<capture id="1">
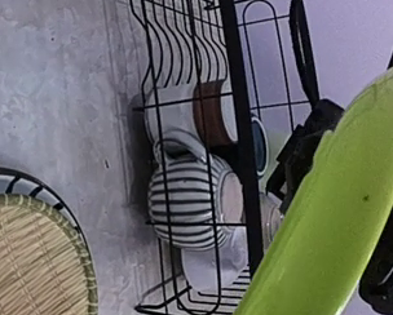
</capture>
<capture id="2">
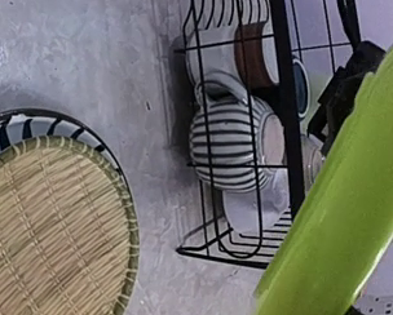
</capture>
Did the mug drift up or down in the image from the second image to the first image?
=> down
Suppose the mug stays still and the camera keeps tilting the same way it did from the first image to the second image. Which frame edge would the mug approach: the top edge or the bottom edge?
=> the top edge
